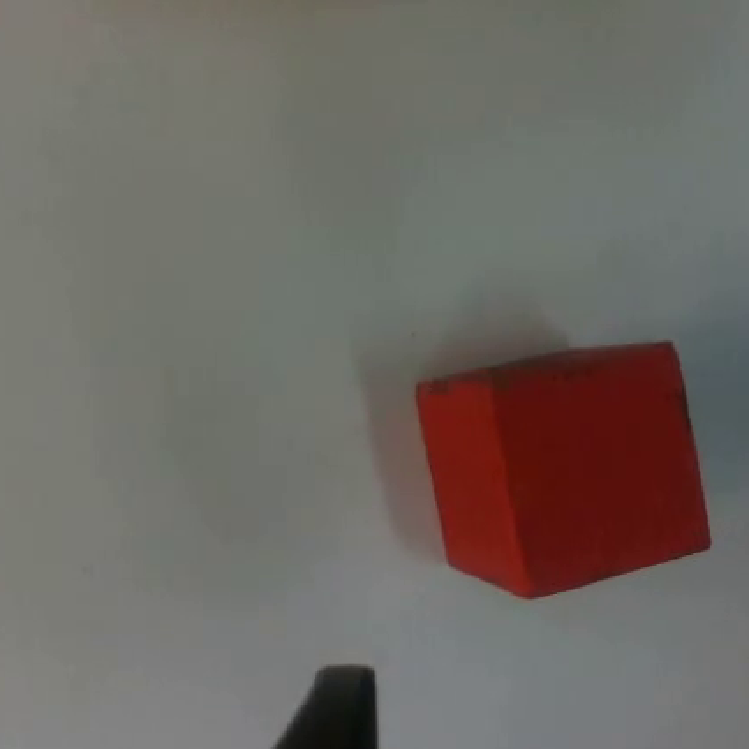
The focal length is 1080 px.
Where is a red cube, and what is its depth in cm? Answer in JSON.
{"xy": [566, 476], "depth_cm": 24.1}
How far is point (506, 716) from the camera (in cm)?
29.2
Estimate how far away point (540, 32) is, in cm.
29.2
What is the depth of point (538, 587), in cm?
24.0
